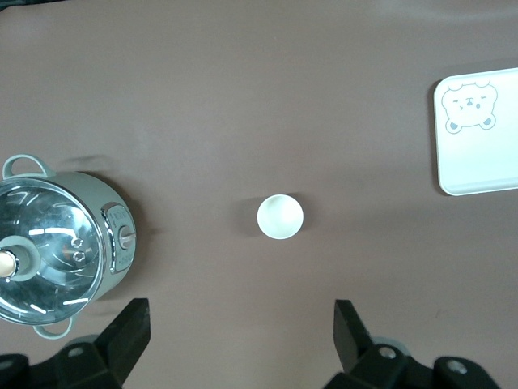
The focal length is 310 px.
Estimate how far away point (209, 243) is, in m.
0.63
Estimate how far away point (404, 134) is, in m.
0.59
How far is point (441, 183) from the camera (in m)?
0.59
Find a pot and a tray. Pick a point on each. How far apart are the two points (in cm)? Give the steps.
Pot: at (67, 226), depth ≈ 54.4 cm
Tray: at (475, 104), depth ≈ 58.1 cm
Difference across the image ≈ 77.2 cm
Depth difference = 58.1 - 54.4 = 3.7 cm
Distance = sqrt(difference across the image^2 + depth difference^2) = sqrt(77.2^2 + 3.7^2) = 77.3 cm
